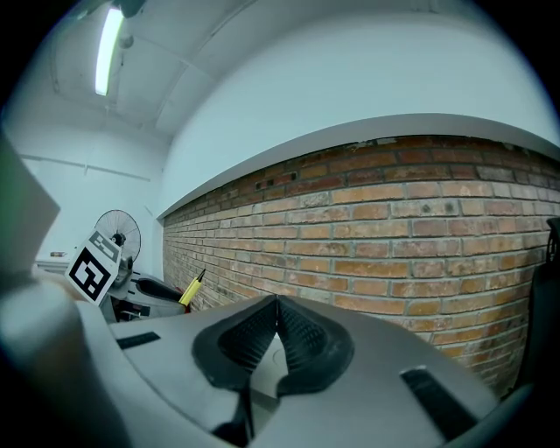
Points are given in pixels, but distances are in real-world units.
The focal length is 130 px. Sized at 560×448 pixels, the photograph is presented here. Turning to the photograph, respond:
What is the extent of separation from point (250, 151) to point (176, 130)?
268.9 centimetres

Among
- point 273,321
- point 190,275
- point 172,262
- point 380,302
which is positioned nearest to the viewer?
point 273,321

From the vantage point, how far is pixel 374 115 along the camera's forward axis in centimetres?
23.7

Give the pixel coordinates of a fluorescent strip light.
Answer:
(109, 47)

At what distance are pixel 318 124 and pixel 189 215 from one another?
4.011 feet

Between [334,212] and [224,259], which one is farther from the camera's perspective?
[224,259]

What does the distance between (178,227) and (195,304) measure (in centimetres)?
85.3

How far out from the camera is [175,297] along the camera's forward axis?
0.192m

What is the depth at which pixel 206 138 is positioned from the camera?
74.7 cm

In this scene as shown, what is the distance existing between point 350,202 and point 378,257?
188 millimetres

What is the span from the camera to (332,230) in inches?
16.26

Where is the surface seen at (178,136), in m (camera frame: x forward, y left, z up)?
(1.455, 1.511, 1.307)

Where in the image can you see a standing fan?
(119, 231)

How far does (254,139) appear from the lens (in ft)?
1.514

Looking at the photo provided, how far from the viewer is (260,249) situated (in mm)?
570

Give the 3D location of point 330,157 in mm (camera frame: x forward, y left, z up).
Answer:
(435, -180, 248)

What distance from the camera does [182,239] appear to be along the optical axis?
1.138m

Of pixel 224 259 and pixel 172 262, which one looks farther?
pixel 172 262

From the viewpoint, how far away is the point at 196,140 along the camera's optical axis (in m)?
0.881
